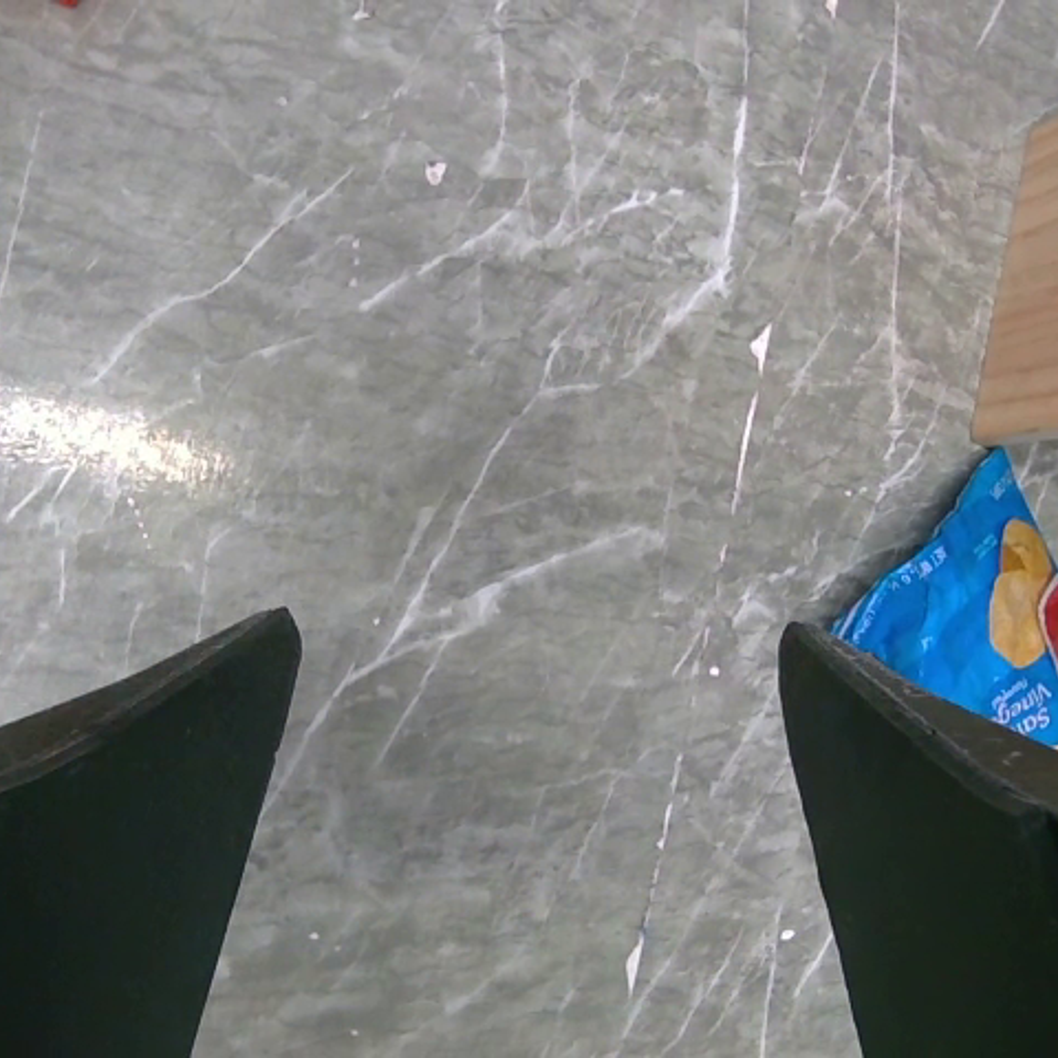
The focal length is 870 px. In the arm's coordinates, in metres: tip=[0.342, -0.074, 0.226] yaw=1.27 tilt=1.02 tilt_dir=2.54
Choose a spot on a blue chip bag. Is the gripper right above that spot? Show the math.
Blue chip bag: at (975, 618)
Spot straight below the gripper: (319, 610)
Error right in the picture ≈ 0.313 m
Error up in the picture ≈ -0.001 m
Picture right, in the arm's axes = (cos(yaw), sin(yaw)) = (cos(1.27), sin(1.27)) = (0.296, 0.955)
Picture up, in the arm's axes = (-sin(yaw), cos(yaw)) = (-0.955, 0.296)
Move = error right × picture right + error up × picture up = 0.313 × (0.296, 0.955) + (-0.001) × (-0.955, 0.296) = (0.094, 0.299) m
New position = tip + move = (0.342, -0.074) + (0.094, 0.299) = (0.436, 0.225) m
Length of the move = √(0.094² + 0.299²) = 0.313 m
Lined up (within 0.02 m)? 0.313 ≥ 0.02, so no
